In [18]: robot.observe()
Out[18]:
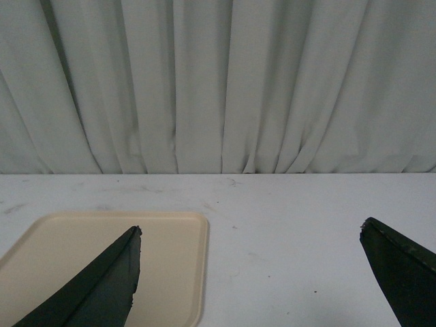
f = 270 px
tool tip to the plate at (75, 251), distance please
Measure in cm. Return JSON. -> {"answer_cm": 41}
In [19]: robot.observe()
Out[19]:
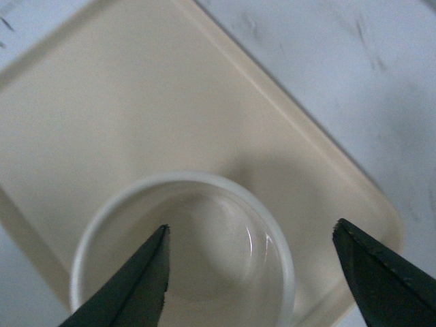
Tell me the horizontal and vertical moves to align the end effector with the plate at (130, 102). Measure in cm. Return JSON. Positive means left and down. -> {"left_cm": 8, "down_cm": 0}
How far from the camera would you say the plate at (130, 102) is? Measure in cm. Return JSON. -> {"answer_cm": 23}
